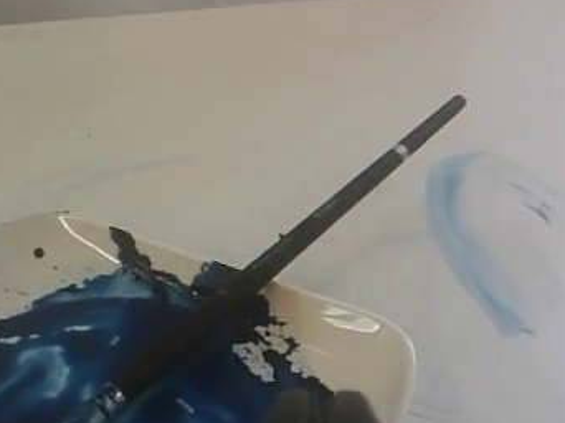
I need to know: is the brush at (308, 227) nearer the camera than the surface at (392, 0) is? yes
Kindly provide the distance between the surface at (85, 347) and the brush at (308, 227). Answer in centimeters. 13.1 centimeters
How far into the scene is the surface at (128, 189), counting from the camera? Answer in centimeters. 48.2 centimeters
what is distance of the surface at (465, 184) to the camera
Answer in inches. 18.1 inches
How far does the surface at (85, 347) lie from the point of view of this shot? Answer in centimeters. 36.5 centimeters
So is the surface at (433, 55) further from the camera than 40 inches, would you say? no
